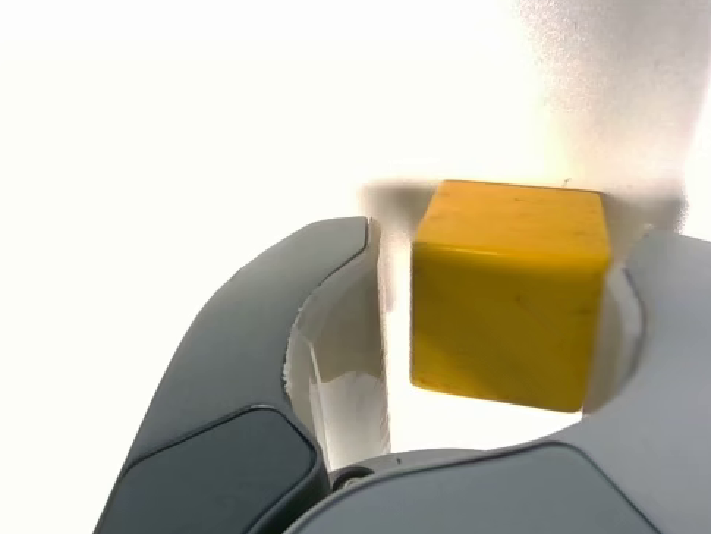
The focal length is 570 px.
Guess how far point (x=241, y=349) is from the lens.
It's about 8.4 centimetres away.
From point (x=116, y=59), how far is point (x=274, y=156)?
It comes to 5.0 centimetres.
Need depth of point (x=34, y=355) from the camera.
Around 24.1 centimetres.
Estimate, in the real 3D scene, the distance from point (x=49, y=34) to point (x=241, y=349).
Approximately 12.7 centimetres.
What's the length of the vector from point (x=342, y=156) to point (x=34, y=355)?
~17.0 centimetres
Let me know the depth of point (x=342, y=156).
Around 15.4 centimetres.
